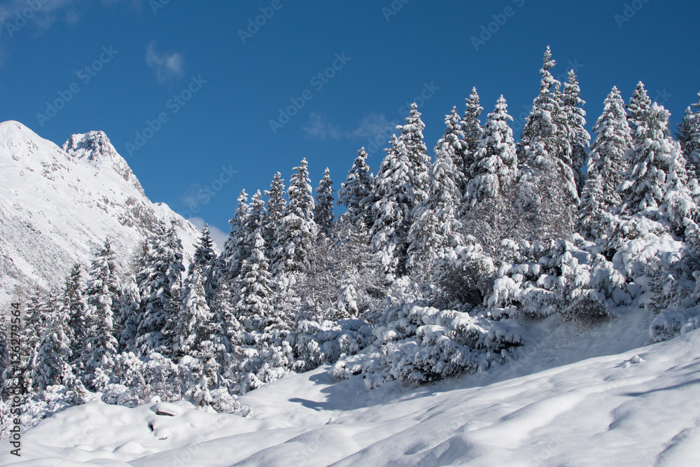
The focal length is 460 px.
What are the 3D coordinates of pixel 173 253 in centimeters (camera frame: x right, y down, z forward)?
(-1178, 131, 3080)

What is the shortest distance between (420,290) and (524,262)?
4285 millimetres

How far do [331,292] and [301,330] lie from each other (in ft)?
34.3

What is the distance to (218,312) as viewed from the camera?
2372 centimetres

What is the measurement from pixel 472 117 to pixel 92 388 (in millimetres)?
30635

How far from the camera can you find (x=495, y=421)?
211 inches

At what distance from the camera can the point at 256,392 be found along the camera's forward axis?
1291 cm

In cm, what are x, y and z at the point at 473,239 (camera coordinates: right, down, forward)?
(461, 21, 1717)

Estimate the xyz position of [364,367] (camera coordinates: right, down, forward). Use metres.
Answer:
(0.41, 3.83, 13.17)

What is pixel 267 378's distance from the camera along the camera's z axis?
15.5 m

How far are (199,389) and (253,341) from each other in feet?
36.5

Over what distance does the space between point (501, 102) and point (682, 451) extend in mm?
29982

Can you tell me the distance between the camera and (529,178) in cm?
2814

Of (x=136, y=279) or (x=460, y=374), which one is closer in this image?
(x=460, y=374)

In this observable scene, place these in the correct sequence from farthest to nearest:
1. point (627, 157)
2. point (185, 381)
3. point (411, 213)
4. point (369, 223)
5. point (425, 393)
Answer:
point (369, 223), point (411, 213), point (627, 157), point (185, 381), point (425, 393)

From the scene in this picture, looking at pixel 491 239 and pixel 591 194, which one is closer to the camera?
pixel 491 239

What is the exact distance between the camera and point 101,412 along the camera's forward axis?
8555 millimetres

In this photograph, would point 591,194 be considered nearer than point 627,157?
No

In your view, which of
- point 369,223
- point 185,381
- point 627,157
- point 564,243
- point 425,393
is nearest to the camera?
point 425,393

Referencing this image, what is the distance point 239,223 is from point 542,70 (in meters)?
25.9

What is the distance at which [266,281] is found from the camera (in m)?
27.4

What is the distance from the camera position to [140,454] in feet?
24.2

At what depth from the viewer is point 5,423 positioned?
11.3 meters
